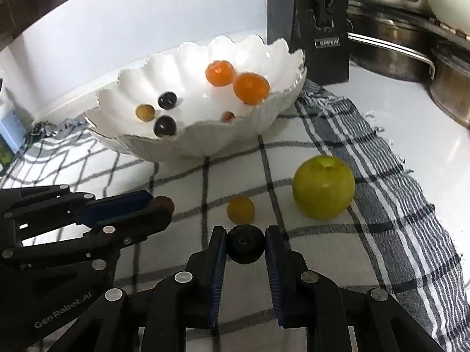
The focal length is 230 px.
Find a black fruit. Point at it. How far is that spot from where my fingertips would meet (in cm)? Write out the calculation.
Where the fingertips would meet: pixel (247, 234), depth ≈ 12.9 cm
Black fruit: pixel (245, 241), depth ≈ 11.7 cm
Forward = object depth − fingertip depth = 11.7 − 12.9 = -1.2 cm
Right of the fingertips ≈ -0.1 cm
Down from the fingertips ≈ 0.1 cm
Distance = √(forward² + right² + down²) = √((-1.2)² + (-0.1)² + 0.1²) = 1.2 cm
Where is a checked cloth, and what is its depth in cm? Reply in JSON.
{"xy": [388, 241], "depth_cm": 15.0}
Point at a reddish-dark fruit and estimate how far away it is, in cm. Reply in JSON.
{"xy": [165, 127], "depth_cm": 25.7}
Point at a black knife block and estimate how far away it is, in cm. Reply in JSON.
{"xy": [291, 2], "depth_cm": 24.7}
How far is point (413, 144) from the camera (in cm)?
21.9
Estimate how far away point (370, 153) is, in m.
0.216
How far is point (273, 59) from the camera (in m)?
0.309
